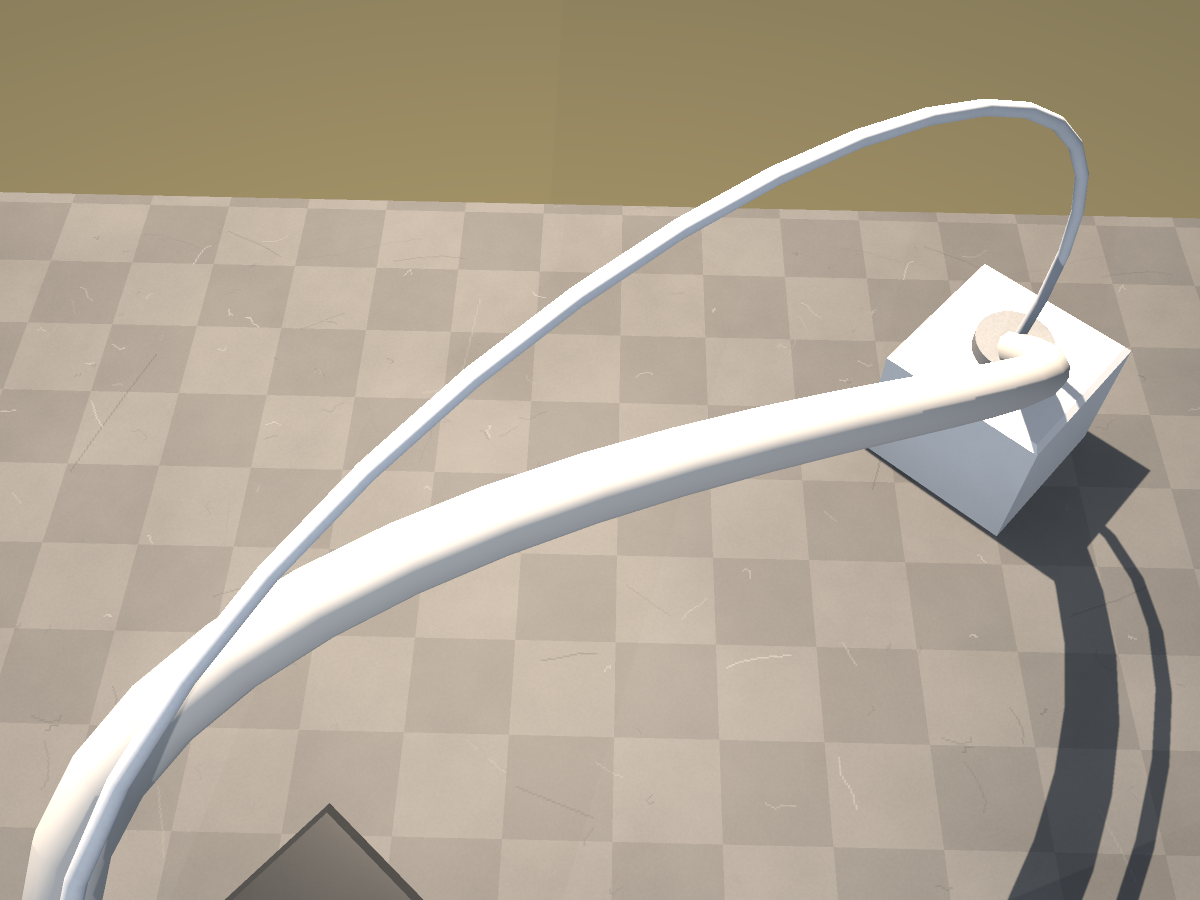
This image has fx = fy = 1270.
**Question:** Out of the spot at column 916, row 467 and the spot at column 604, row 830, which one is the farther away?
(A) the spot at column 604, row 830
(B) the spot at column 916, row 467
**Answer:** (B)

**Question:** Out of the spot at column 367, row 866 and the spot at column 956, row 435, which one is the farther away?
(A) the spot at column 367, row 866
(B) the spot at column 956, row 435
**Answer:** (B)

**Question:** Out of the spot at column 178, row 671 and the spot at column 15, row 843, which one is the farther away?
(A) the spot at column 178, row 671
(B) the spot at column 15, row 843
**Answer:** (B)

**Question:** What's the camera depth reading for the spot at column 244, row 887?
(A) 76.3 cm
(B) 129.8 cm
(C) 44.8 cm
(D) 26.3 cm
**Answer:** (D)

